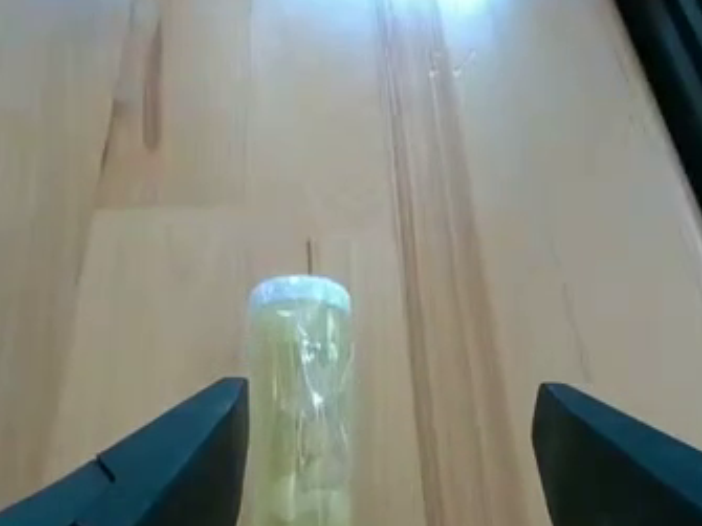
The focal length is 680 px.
The wooden board at (208,103) closer than 91 mm to the fingertips? no
Sighting down the gripper, is the yellow bottle at (300,344) within 39 mm of that line? yes
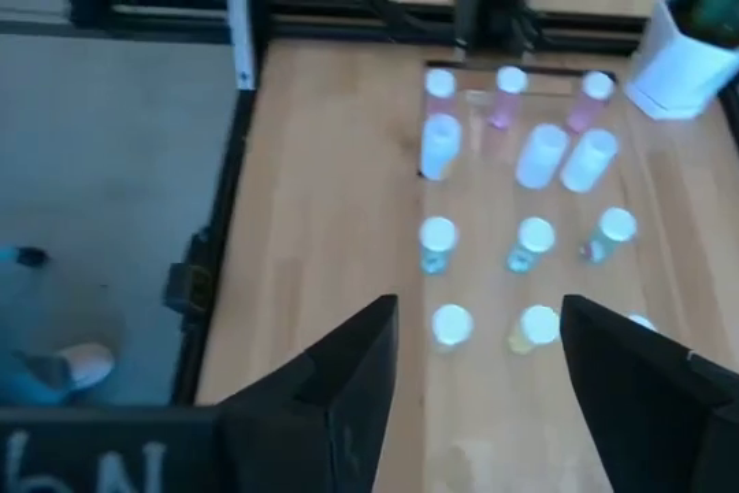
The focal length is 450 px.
The pale yellow bottle at (534,333) closer than 90 mm to the fingertips? no
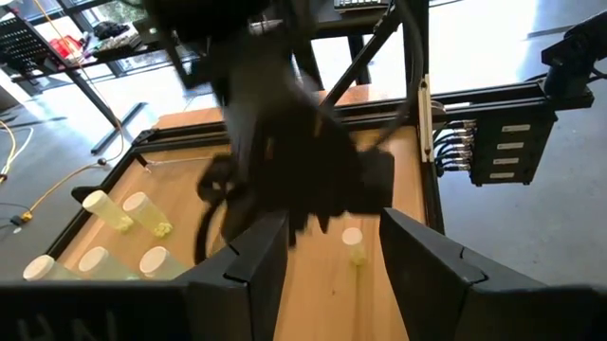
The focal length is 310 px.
The white cap at (41,265) closer than 500 mm to the fingertips? yes
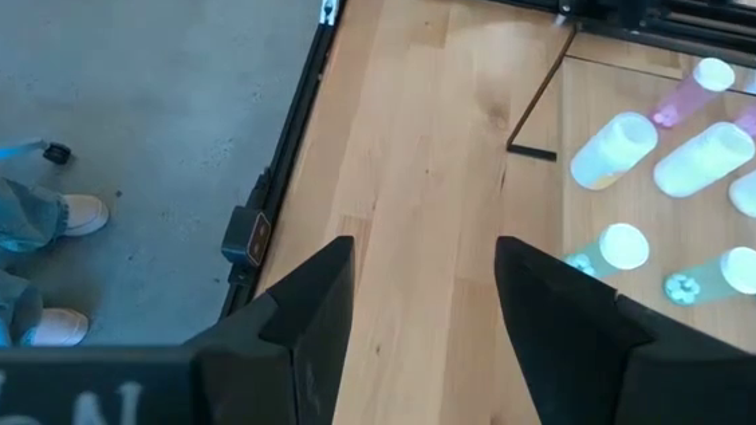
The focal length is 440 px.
The pink-tinged bottle at (711,78) closer than 200 mm to the fingertips? no
